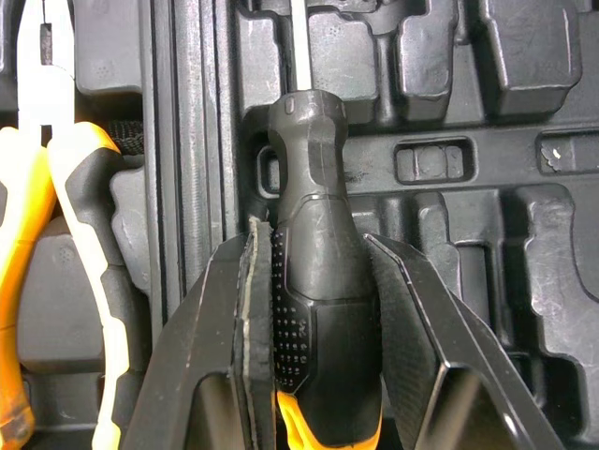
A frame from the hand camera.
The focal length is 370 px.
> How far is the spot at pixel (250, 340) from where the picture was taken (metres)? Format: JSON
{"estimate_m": 0.06}
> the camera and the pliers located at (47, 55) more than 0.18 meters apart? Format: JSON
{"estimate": false}
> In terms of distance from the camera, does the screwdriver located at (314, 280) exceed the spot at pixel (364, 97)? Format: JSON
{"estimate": false}
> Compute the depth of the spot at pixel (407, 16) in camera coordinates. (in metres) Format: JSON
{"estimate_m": 0.11}
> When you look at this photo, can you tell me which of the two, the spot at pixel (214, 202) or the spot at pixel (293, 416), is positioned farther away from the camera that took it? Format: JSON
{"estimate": "spot at pixel (214, 202)"}
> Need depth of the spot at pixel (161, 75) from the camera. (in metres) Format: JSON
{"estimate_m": 0.10}
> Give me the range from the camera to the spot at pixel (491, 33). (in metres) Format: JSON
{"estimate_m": 0.10}
